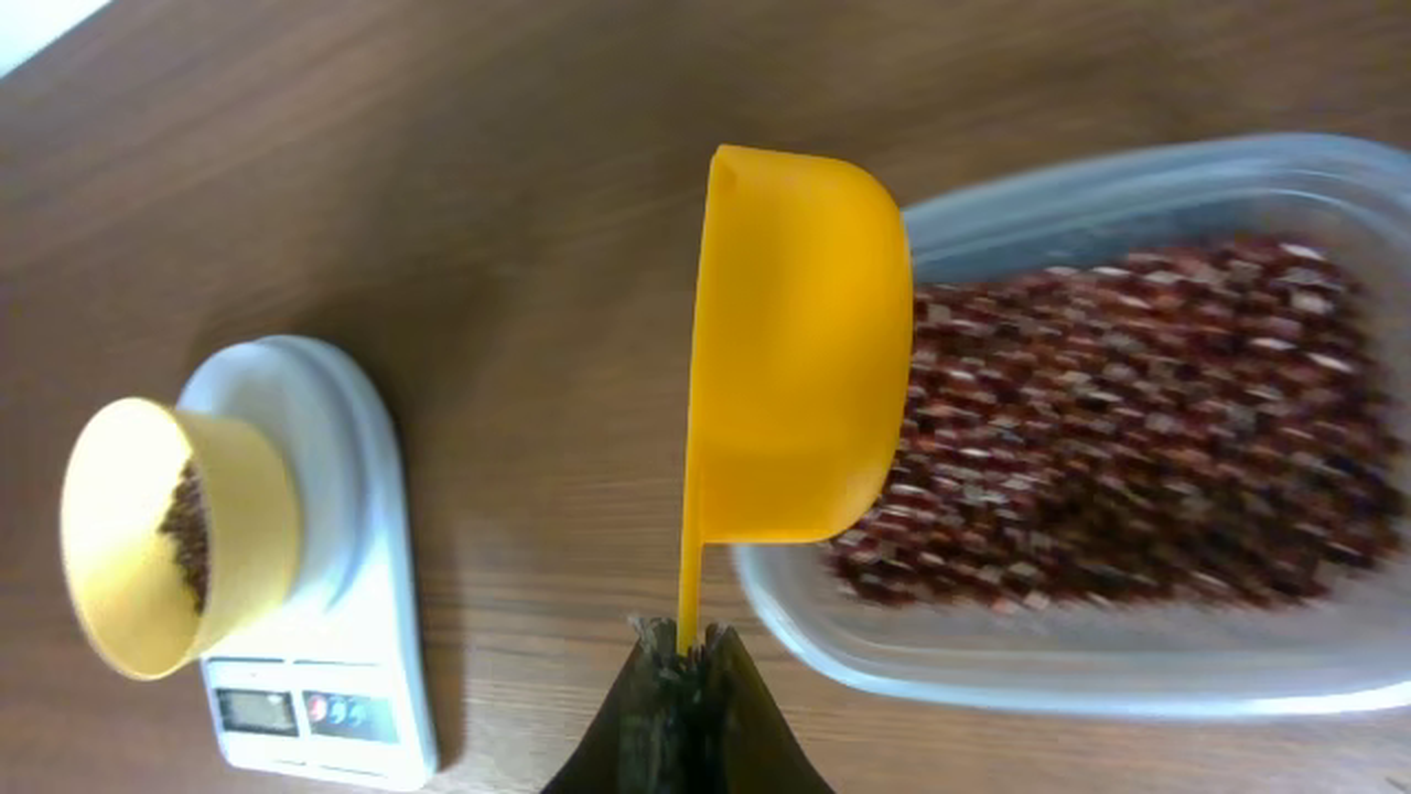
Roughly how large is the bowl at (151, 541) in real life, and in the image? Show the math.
True size ≈ 11.4 cm
Opposite edges: (159, 678), (196, 413)
Size in pixels = sqrt((196 - 159)^2 + (678 - 413)^2) = 268 px
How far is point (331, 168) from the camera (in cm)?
37.9
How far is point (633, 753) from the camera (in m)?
0.06
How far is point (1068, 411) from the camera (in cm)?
19.1
